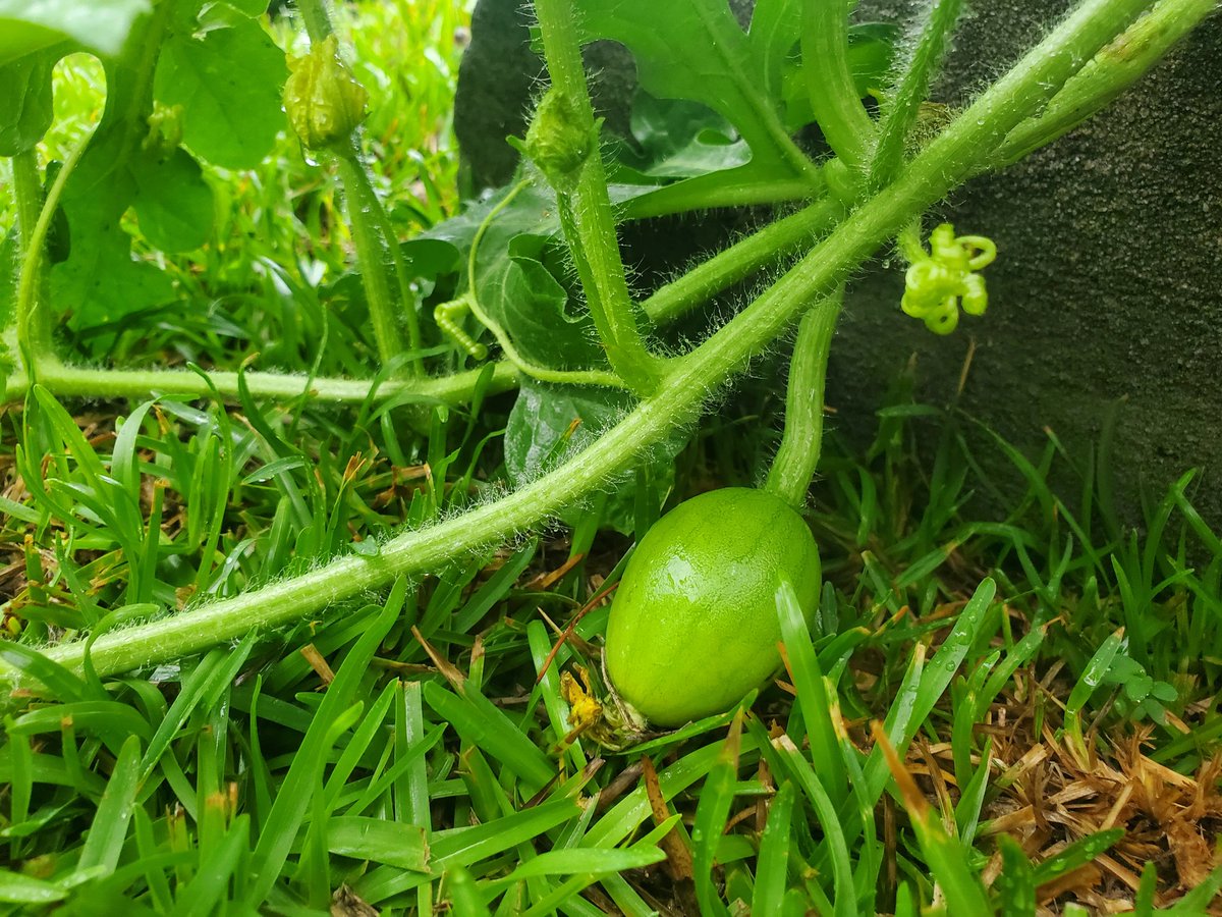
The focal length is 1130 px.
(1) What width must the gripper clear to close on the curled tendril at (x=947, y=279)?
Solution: Close to 1.7 cm.
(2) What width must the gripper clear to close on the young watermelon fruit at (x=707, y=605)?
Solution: Close to 3.5 cm.
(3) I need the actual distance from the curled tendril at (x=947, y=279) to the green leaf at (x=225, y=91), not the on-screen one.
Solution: The distance is about 20.0 cm.
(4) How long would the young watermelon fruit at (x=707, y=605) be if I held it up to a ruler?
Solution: Maybe 5.1 cm.
